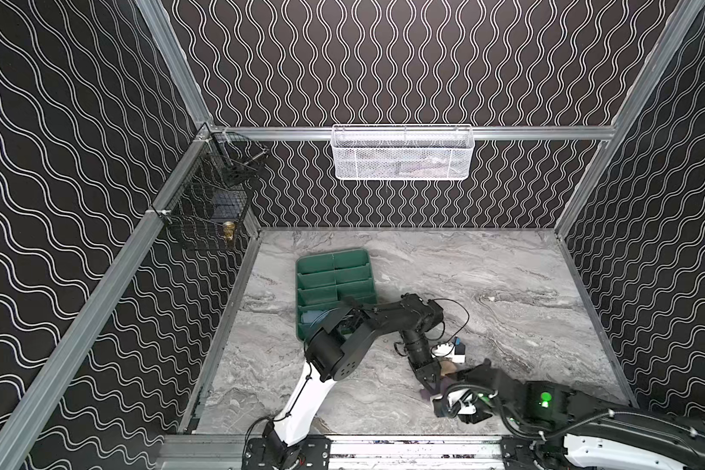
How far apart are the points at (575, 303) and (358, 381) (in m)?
0.719
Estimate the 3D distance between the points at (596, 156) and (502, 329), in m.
0.620
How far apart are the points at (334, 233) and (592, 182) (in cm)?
91.2
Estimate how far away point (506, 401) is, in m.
0.575
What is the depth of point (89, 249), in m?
0.573
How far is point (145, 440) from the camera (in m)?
0.719
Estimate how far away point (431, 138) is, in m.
0.935
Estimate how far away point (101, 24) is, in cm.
59.9
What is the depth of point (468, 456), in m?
0.771
